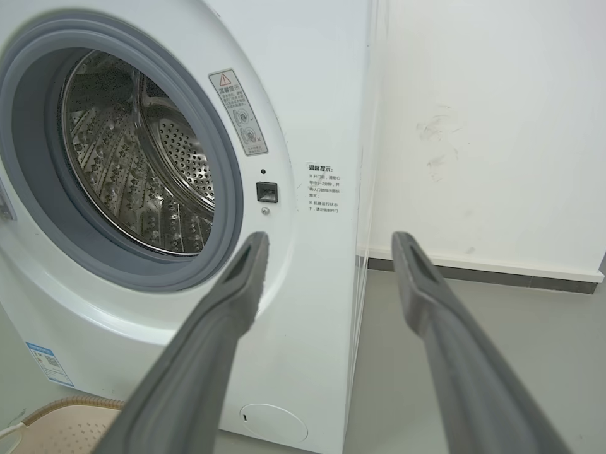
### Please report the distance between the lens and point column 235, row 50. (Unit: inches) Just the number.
10.7

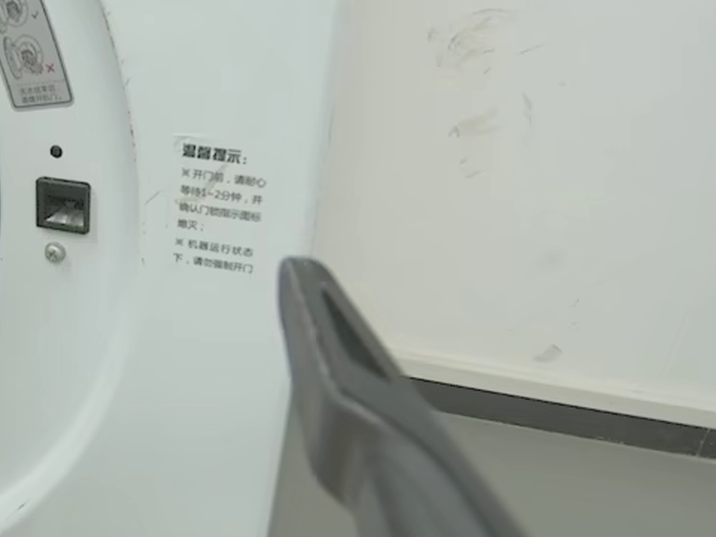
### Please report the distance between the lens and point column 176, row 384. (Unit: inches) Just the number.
11.4

